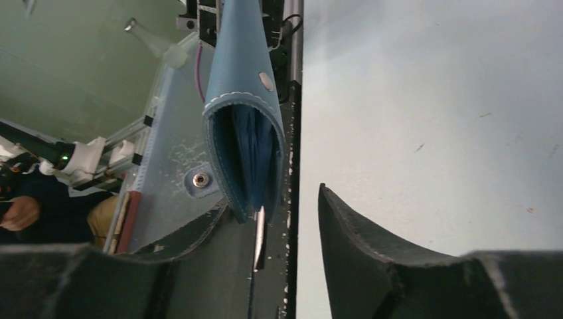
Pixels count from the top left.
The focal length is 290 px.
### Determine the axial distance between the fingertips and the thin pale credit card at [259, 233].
Around 10.0 cm

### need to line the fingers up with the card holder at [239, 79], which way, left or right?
Left

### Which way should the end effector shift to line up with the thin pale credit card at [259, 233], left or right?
Left

